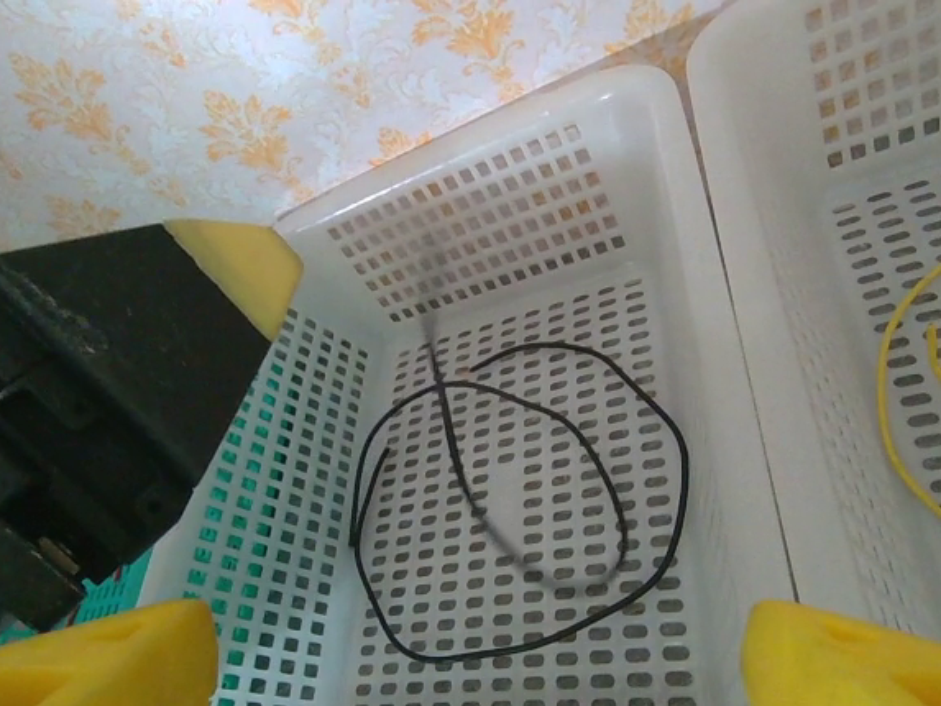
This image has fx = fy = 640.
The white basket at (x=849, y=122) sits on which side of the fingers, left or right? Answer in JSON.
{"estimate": "right"}

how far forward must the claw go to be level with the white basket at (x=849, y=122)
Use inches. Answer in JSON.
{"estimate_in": 10.5}

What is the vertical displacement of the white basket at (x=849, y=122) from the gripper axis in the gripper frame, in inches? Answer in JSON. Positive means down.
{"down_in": -2.1}

